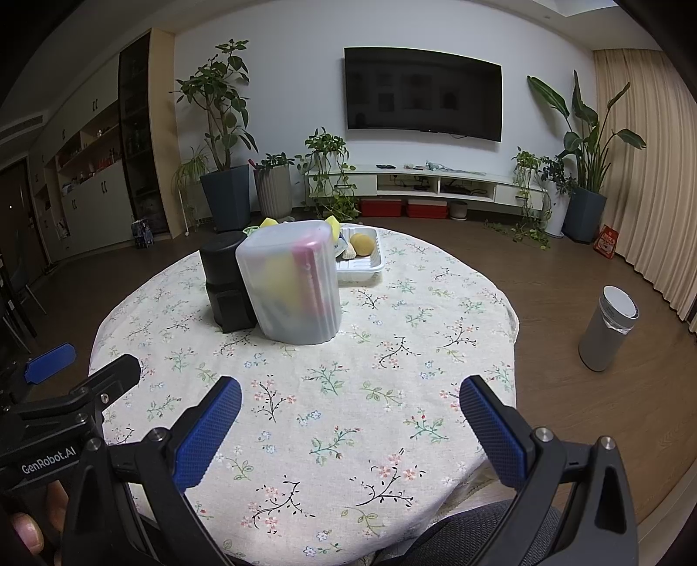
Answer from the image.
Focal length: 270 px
If I'm looking through this camera, how far away is the frosted upright container near (289, 283)?
Answer: 0.27 m
Give me the range from the camera to pixel (308, 84).
Answer: 1.63 m
Camera-to-pixel (567, 294) range?
Answer: 1.18 m
the depth at pixel (511, 268)?
Answer: 1.40 m
Checking: how far is pixel (449, 136) from the frosted upright container near (289, 283)?
Answer: 2.25 m
Relative to the camera, is pixel (155, 232) farther off than pixel (502, 112)? Yes or no?
Answer: Yes
What's the distance to pixel (449, 136) from the camera position?
Answer: 1.81 m
How far away does pixel (346, 359) sit from the point where this was shot?
Answer: 0.30 m
